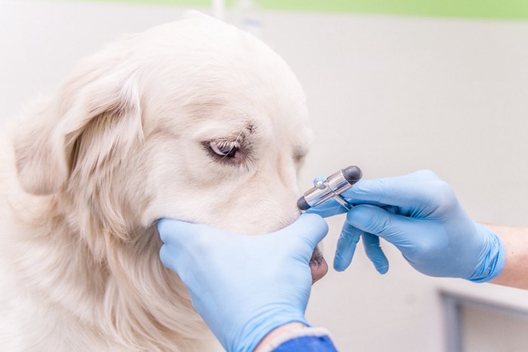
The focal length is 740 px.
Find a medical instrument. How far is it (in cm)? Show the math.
Position in the image: (331, 188)
Opposite edges: (298, 206), (360, 172)
Size in pixels = sqrt((360 - 298)**2 + (206 - 172)**2) = 71 px
Real size ~ 6.5 cm
Distance from the camera = focal length * real size / size in pixels = 740 * 6.5 / 71 = 67.7 cm
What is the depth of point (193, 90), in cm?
68.7
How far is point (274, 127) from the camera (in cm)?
70.0
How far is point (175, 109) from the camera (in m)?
0.69
